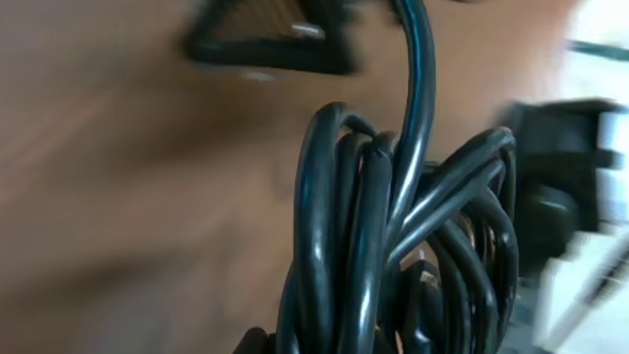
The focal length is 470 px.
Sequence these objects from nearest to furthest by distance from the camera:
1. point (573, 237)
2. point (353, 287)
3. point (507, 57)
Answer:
point (353, 287) < point (573, 237) < point (507, 57)

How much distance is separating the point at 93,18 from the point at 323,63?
1.609 ft

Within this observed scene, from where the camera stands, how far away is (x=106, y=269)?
0.389 m

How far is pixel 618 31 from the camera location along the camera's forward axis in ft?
7.476

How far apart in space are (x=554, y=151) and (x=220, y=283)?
272 millimetres

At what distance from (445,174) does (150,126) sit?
0.420m

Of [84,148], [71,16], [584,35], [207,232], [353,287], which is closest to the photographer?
[353,287]

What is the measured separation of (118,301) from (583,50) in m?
2.389

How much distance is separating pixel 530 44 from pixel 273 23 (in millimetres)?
549

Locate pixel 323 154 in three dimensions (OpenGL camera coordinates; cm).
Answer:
(0.2, 0.4, -9.6)

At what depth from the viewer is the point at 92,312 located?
366mm

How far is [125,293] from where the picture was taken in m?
0.378

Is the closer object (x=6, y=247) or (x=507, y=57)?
(x=6, y=247)

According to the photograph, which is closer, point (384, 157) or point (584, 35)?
point (384, 157)

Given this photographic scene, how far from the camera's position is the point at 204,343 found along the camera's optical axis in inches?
14.24

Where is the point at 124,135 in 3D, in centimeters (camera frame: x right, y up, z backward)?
(-19.0, 4.1, -47.3)

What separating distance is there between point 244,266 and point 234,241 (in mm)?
25

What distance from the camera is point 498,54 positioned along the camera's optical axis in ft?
2.013

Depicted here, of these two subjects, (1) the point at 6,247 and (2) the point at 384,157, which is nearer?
(2) the point at 384,157

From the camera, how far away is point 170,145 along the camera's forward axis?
0.471 metres

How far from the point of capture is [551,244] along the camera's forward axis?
313 millimetres

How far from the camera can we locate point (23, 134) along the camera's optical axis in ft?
1.516

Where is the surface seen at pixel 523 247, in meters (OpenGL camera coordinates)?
(0.146, -0.049, -0.325)
